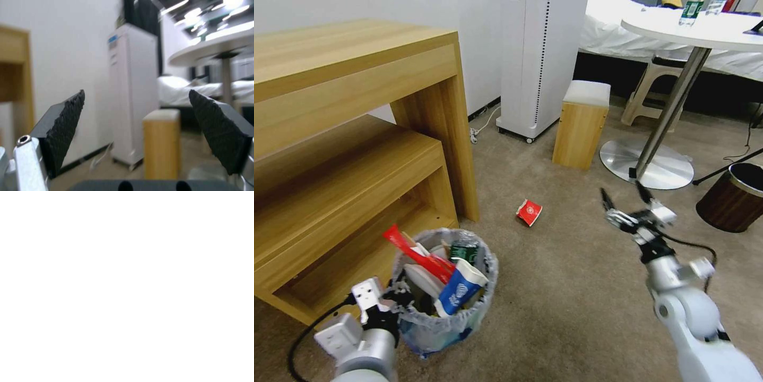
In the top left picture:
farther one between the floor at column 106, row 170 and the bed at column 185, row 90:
The bed
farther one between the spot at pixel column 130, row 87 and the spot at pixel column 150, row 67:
The spot at pixel column 150, row 67
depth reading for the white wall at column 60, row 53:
1.27 meters
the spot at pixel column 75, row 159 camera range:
1.39 meters
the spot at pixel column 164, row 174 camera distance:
0.91 meters
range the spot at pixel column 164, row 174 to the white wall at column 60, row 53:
1.23 meters
